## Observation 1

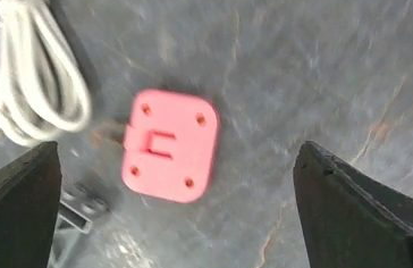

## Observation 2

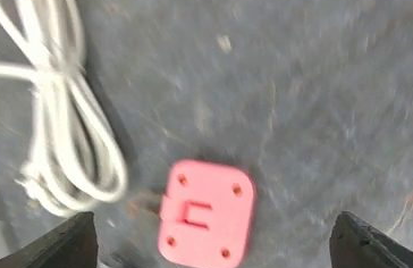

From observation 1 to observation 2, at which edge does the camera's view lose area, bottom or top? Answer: Bottom.
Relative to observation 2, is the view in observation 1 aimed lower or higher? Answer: Lower.
